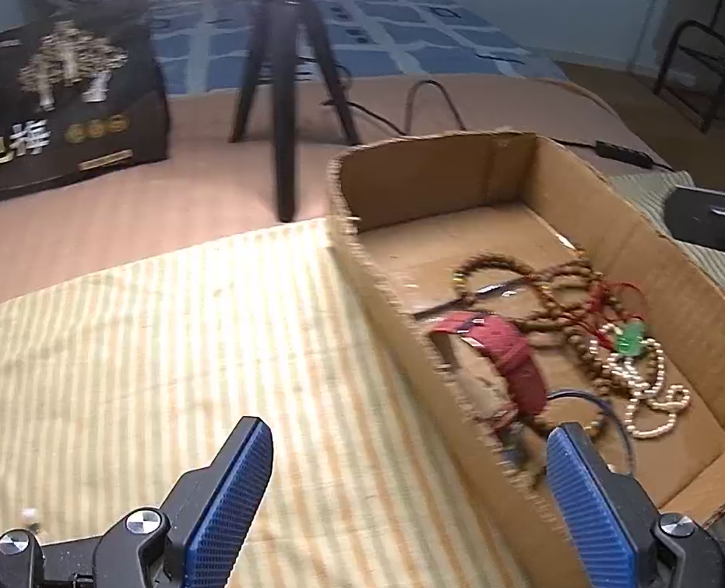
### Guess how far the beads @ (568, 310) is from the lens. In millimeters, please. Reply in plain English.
The distance between the lens and the beads @ (568, 310) is 271 millimetres.

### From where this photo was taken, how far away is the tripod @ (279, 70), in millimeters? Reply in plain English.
The estimated depth of the tripod @ (279, 70) from the camera is 301 millimetres.

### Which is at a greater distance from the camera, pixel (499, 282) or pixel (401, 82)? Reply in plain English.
Of pixel (499, 282) and pixel (401, 82), the one sitting further away is pixel (401, 82).

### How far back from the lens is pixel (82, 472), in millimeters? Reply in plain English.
The distance from the camera to pixel (82, 472) is 197 millimetres.

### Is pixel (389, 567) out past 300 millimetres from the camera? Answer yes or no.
no

